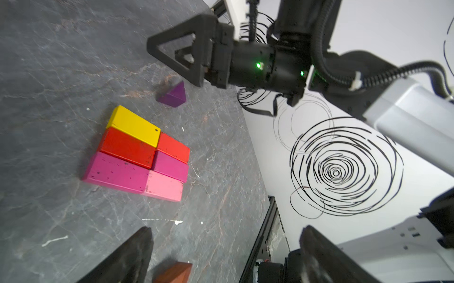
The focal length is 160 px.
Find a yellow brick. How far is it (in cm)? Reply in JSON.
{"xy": [134, 128], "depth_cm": 20.5}
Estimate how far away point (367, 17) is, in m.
0.448
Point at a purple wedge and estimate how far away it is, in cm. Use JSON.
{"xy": [172, 95], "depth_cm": 26.1}
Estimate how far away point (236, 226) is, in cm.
37.5
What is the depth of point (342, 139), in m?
0.519
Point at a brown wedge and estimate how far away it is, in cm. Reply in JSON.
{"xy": [175, 273], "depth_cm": 19.9}
